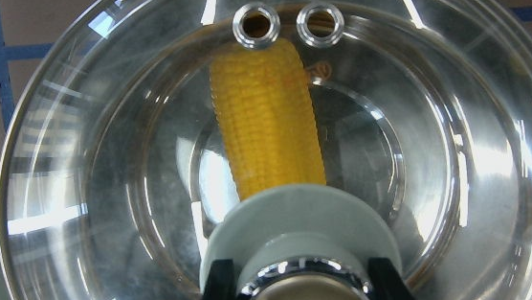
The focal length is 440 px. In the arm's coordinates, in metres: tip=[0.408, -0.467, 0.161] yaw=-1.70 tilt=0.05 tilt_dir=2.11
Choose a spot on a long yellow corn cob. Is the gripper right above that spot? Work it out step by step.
Long yellow corn cob: pixel (263, 109)
Going straight down, the gripper lands at: (300, 282)
Offset right in the image ≈ -0.016 m
Offset up in the image ≈ 0.055 m
Image right, in the arm's axes = (cos(yaw), sin(yaw)) = (cos(-1.70), sin(-1.70)) = (-0.129, -0.992)
Image up, in the arm's axes = (-sin(yaw), cos(yaw)) = (0.992, -0.129)
Move = offset right × image right + offset up × image up = -0.016 × (-0.129, -0.992) + 0.055 × (0.992, -0.129) = (0.057, 0.009) m
Target = tip + move = (0.408, -0.467) + (0.057, 0.009) = (0.465, -0.458) m
Distance to move = √(0.057² + 0.009²) = 0.058 m
Lined up (within 0.02 m)? 0.058 ≥ 0.02, so no
